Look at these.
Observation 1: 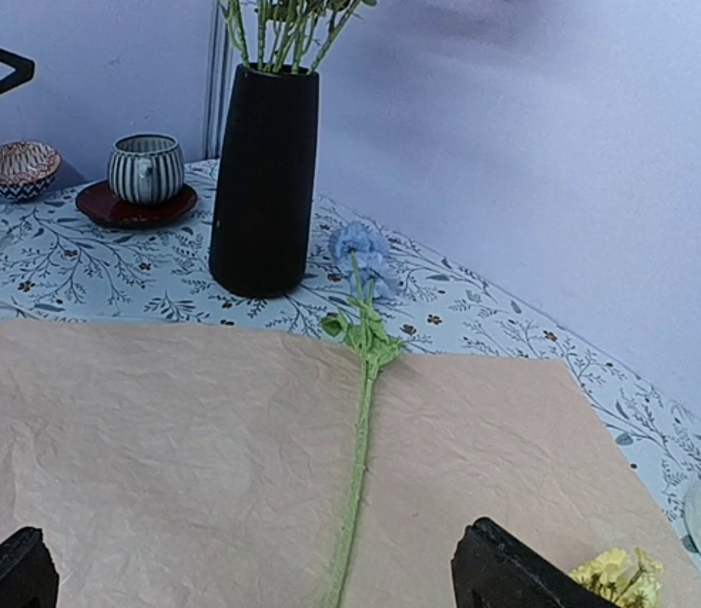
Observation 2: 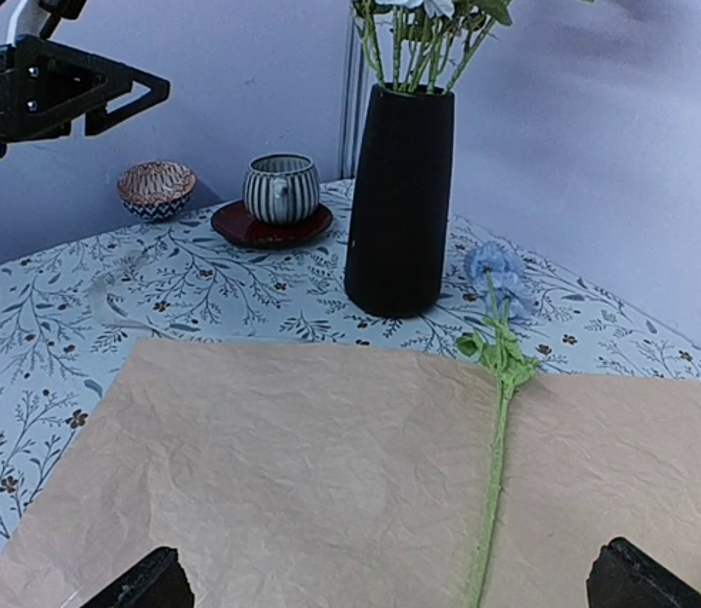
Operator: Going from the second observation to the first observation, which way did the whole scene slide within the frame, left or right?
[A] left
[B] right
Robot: [A] left
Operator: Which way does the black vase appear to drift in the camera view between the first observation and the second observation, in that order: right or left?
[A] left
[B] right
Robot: [B] right
